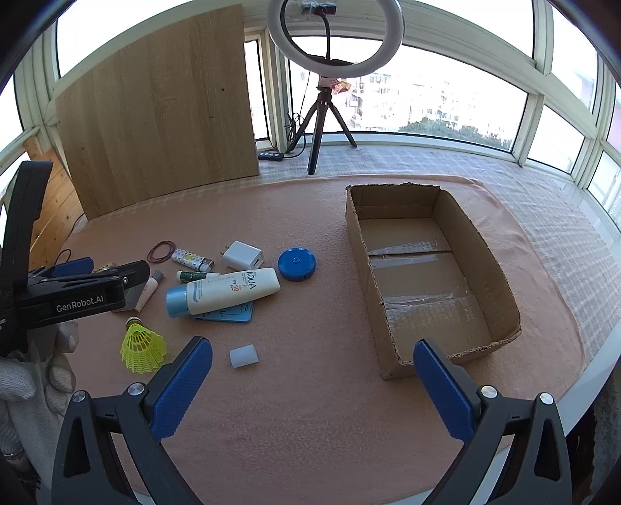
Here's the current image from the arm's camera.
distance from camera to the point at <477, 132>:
57.5 cm
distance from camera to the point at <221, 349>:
25.3 cm
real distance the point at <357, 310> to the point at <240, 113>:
42.7 cm
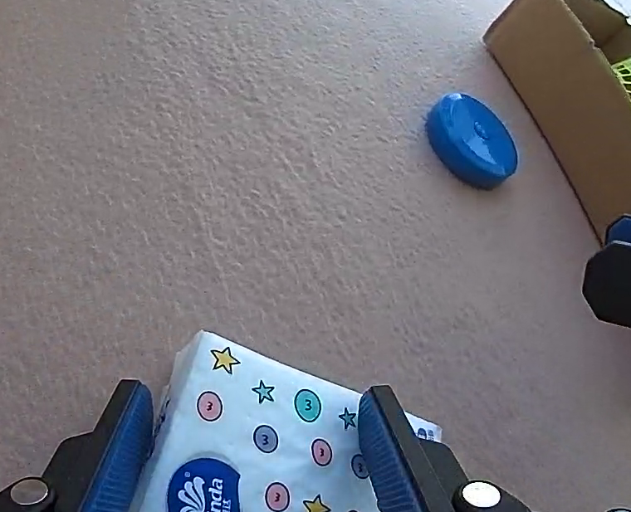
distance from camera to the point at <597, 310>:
10.9 cm
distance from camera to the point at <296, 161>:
18.8 cm
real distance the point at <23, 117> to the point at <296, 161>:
10.0 cm
